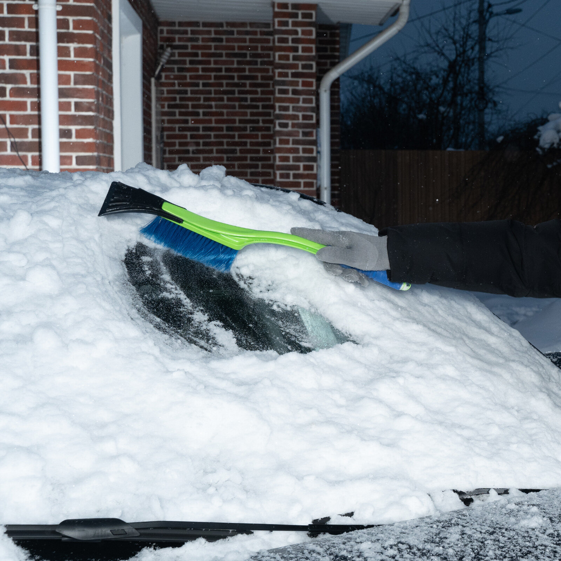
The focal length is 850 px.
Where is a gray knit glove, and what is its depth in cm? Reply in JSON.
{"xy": [348, 251], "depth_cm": 154.3}
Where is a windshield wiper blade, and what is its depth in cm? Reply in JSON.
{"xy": [160, 529], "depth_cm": 110.4}
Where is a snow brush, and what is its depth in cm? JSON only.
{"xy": [205, 232], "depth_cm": 156.3}
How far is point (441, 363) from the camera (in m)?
1.40
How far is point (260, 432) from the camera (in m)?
1.22
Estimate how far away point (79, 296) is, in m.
1.34
